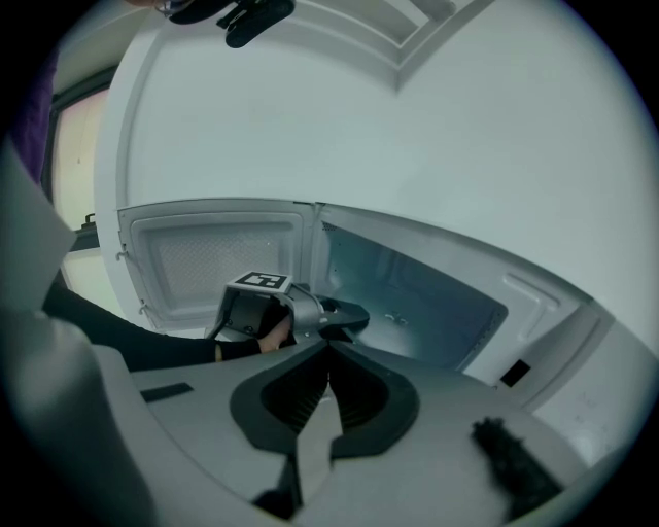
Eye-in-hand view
Give the 3D distance separating the point at 253,240 and the point at 259,280. Answer in a sentence.

The 3D distance between the point at 253,240 and the point at 259,280 comes to 11.1cm.

how far is the point at 208,307 from the point at 459,223 in real life
Answer in a sentence.

As the crow flies, the point at 459,223 to the point at 208,307 is 62.1cm.

Taking the point at 349,223 as the reference, how far behind it is the point at 208,307 in depth? Answer in a sentence.

With the point at 349,223 set to zero depth, the point at 208,307 sits at 4.3cm.

Which is at a greater distance from the camera, the point at 259,280 or the point at 459,223? Answer in a sentence.

In terms of distance to the camera, between the point at 259,280 and the point at 459,223 the larger belongs to the point at 459,223.

Between the point at 349,223 and the point at 198,210, what's the distance? Tell me briefly.

Straight-line distance, the point at 349,223 to the point at 198,210: 22.8cm.

i need the depth for the point at 198,210
Answer in a sentence.

The picture puts the point at 198,210 at a depth of 18.6cm.

Find the depth of the point at 244,150. Answer in a sentence.

The camera sees the point at 244,150 at a depth of 35.6cm.

